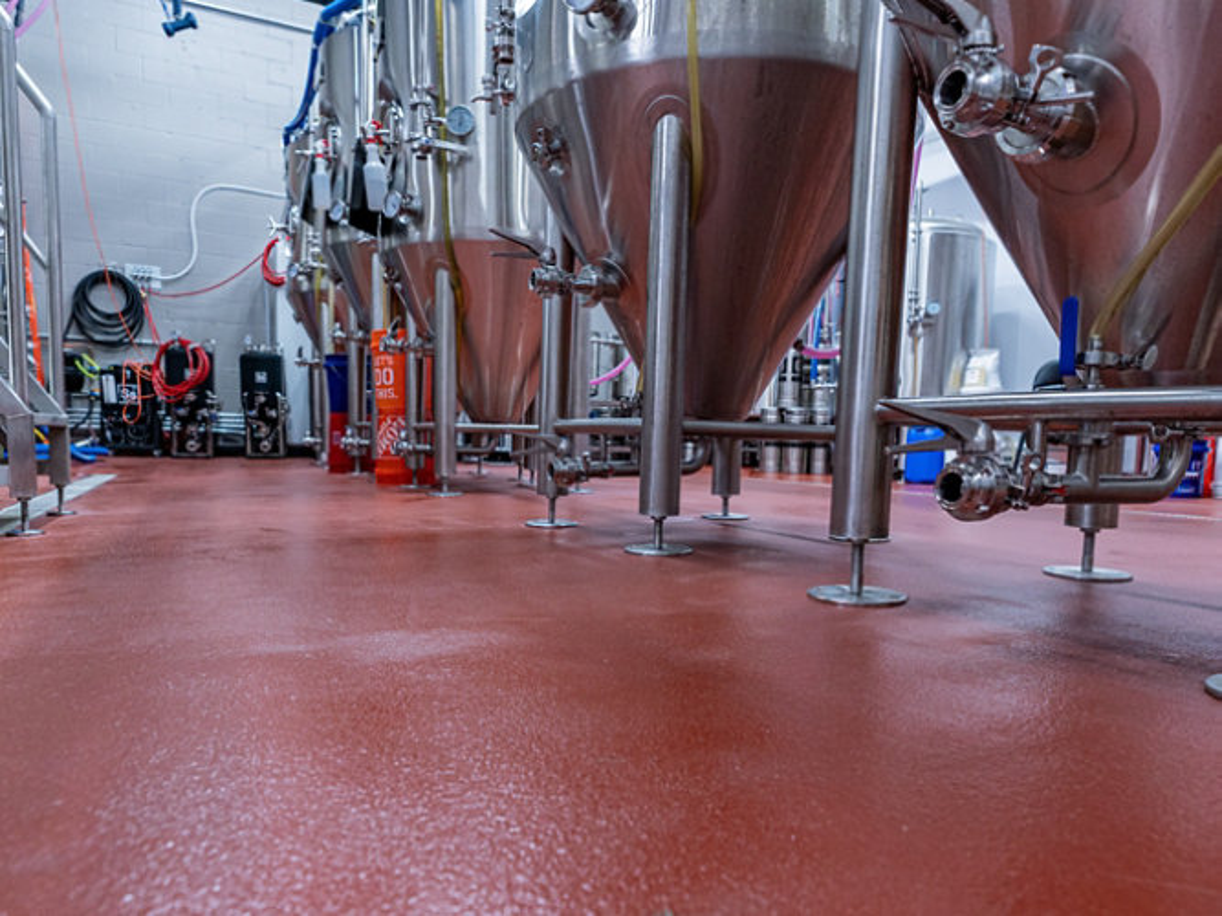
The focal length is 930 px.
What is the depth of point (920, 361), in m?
4.157
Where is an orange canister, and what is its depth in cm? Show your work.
Location: (389, 413)
Edge pixels: (385, 332), (391, 486)
Span in the image = sqrt((391 - 385)**2 + (486 - 332)**2) = 154 px
Actual span ~ 52.1 cm
Depth = focal length * actual span / span in the image = 930 * 52.1 / 154 = 314.6 cm
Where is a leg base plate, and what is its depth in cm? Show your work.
Location: (858, 598)
Edge pixels: (807, 592), (907, 599)
Span in the image = sqrt((907 - 807)**2 + (599 - 592)**2) = 100 px
Actual span ~ 15.4 cm
Depth = focal length * actual span / span in the image = 930 * 15.4 / 100 = 143.2 cm
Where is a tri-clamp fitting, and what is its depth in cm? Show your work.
Location: (1017, 103)
Edge pixels: (938, 81), (1096, 125)
Span in the image = sqrt((1096 - 938)**2 + (125 - 81)**2) = 164 px
Actual span ~ 19.3 cm
Depth = focal length * actual span / span in the image = 930 * 19.3 / 164 = 109.4 cm
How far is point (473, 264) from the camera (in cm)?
278.1
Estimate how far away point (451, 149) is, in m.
2.670
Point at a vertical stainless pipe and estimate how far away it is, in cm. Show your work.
Location: (665, 321)
Edge pixels: (658, 519), (673, 116)
Span in the image = sqrt((673 - 658)**2 + (519 - 116)**2) = 403 px
Actual span ~ 71.2 cm
Depth = focal length * actual span / span in the image = 930 * 71.2 / 403 = 164.3 cm
